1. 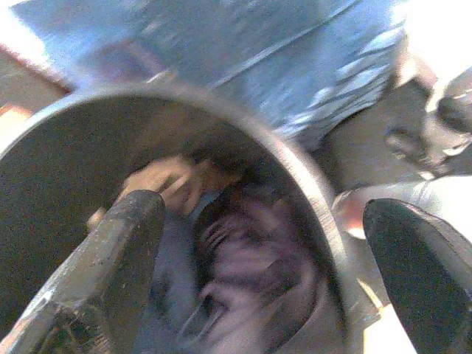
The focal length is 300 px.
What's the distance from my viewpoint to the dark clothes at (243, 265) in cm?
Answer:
23.7 cm
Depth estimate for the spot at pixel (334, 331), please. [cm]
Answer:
17.1 cm
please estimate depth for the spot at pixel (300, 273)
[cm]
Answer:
20.6 cm
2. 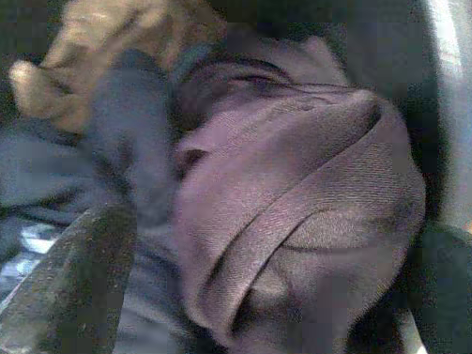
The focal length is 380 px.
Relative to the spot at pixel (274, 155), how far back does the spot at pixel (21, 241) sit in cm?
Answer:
11.5 cm
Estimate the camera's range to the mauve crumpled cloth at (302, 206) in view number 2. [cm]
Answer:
9.2 cm
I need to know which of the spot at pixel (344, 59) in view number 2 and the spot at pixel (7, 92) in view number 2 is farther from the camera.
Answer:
the spot at pixel (7, 92) in view number 2
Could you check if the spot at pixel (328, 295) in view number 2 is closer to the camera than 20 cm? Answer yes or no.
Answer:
yes
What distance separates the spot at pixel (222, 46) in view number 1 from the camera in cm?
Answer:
35.8 cm
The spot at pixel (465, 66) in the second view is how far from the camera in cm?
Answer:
10.8 cm
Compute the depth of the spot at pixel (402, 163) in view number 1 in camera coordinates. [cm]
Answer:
83.9 cm
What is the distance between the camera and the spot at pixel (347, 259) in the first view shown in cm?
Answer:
15.9 cm
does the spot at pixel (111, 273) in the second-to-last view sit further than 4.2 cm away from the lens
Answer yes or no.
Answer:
yes
